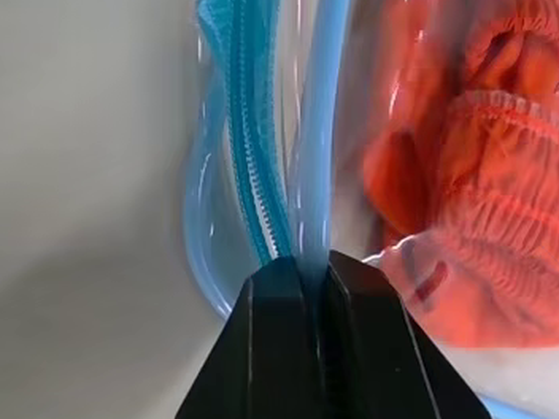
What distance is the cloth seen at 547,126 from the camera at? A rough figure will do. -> approx. 5 inches
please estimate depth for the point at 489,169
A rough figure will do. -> approx. 5 inches
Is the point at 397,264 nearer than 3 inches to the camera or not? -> no
